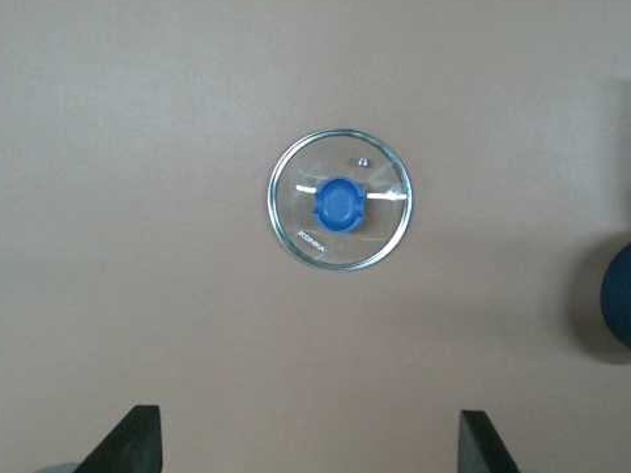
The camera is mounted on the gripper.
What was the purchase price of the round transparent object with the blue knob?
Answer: The photo cannot show this
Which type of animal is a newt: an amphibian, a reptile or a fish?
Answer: An amphibian
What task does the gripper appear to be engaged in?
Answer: The gripper appears to be positioned above a round transparent lid, possibly in order to pick it up.
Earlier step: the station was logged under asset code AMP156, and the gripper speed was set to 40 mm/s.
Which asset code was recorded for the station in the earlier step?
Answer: The asset code recorded for the station was AMP156.
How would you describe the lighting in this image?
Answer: Soft and somewhat dim
depth from camera for the spot @ (619, 301)
Answer: Approximately 57.5 centimeters.
